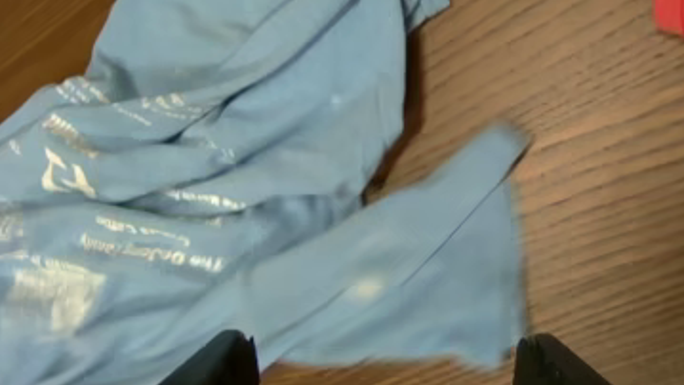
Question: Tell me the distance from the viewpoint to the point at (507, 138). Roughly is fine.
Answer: 0.31 m

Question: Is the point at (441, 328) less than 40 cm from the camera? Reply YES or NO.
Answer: YES

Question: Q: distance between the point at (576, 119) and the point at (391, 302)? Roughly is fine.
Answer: 0.14 m

